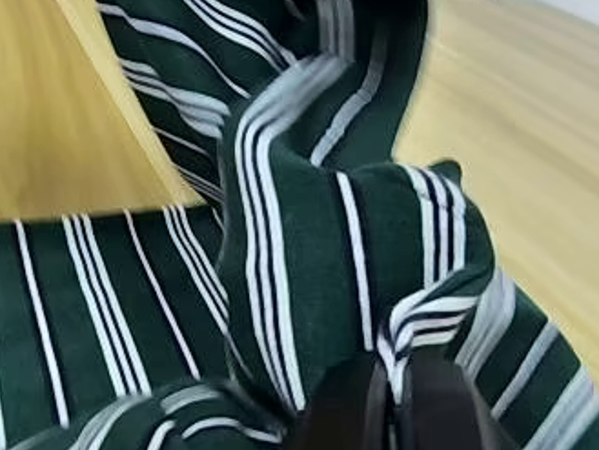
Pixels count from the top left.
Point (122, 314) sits 7.6 inches from the camera.
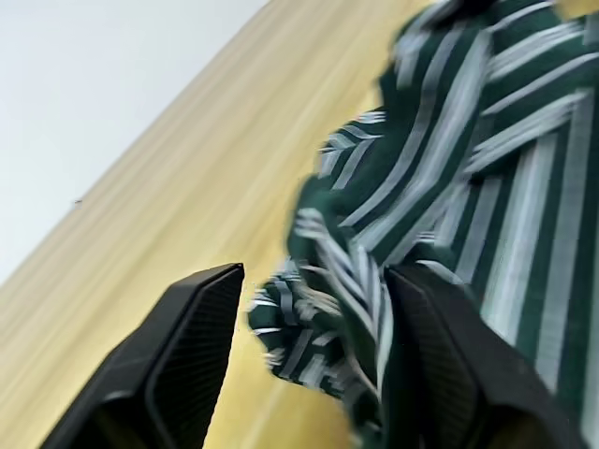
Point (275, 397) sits 6.4 inches from the camera.
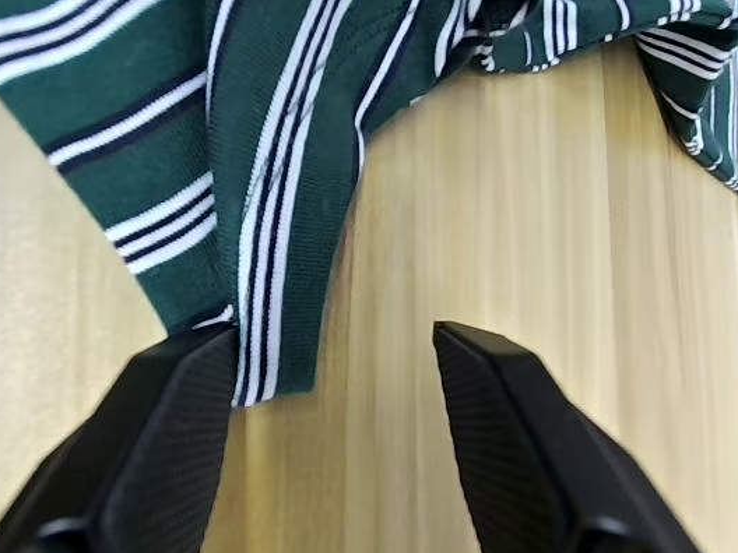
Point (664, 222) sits 7.6 inches from the camera.
